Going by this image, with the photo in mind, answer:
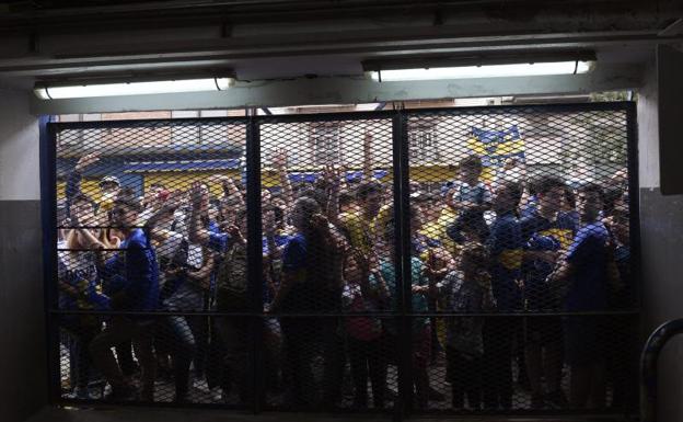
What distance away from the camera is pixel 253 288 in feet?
17.4

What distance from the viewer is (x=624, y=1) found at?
13.0 feet

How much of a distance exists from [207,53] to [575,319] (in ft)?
10.6

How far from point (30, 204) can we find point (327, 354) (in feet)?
8.80

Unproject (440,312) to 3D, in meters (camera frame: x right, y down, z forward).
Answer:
(0.75, 0.77, 5.07)

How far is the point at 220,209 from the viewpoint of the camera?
5.35 metres

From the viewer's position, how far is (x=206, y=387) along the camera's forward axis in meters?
5.58

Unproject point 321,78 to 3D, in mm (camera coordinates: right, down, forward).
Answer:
(-155, -1013, 5113)

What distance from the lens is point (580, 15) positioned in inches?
157

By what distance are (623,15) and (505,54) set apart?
804 millimetres

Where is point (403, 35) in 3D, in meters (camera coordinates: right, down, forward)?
(0.38, -1.07, 4.08)

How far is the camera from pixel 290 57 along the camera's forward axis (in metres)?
4.46

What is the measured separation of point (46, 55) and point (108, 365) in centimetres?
257

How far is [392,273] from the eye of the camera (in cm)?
512

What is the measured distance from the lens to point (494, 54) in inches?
178

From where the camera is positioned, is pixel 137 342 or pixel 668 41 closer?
pixel 668 41

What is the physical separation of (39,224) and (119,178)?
0.76 m

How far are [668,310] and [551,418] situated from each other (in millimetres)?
1204

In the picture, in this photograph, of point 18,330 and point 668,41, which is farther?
point 18,330

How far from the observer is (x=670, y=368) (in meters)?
4.48

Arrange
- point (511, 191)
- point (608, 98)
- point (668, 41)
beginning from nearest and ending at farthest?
point (668, 41) → point (511, 191) → point (608, 98)

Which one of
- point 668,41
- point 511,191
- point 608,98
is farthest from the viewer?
point 608,98
